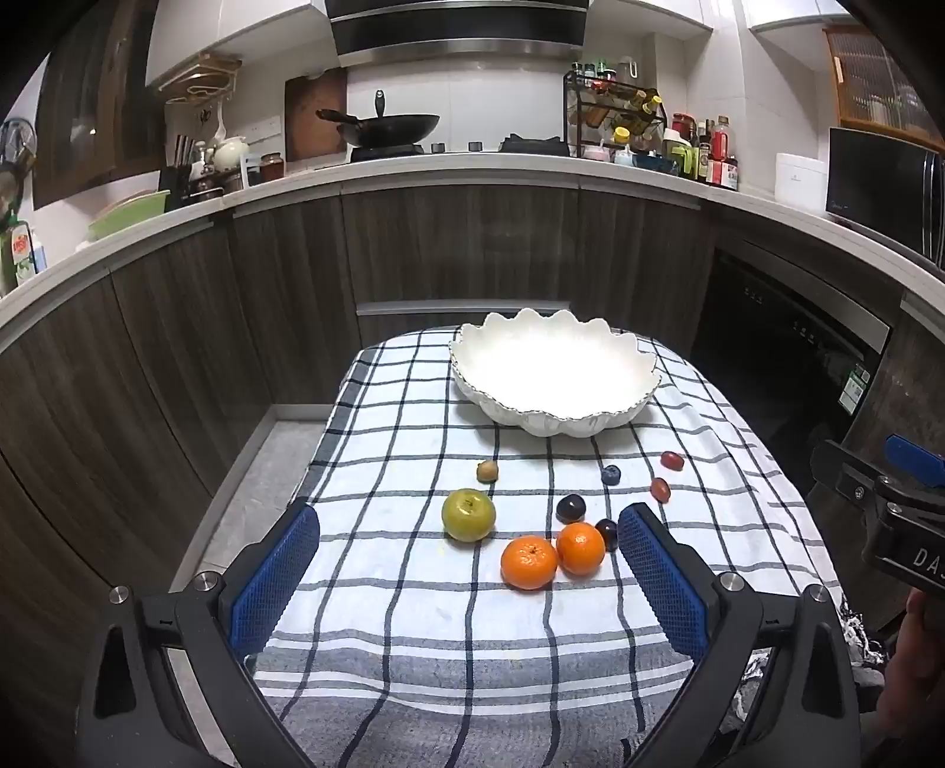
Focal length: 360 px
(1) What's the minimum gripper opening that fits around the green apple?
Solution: ~47 millimetres
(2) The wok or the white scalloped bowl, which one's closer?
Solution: the white scalloped bowl
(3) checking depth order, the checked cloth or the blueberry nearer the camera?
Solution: the checked cloth
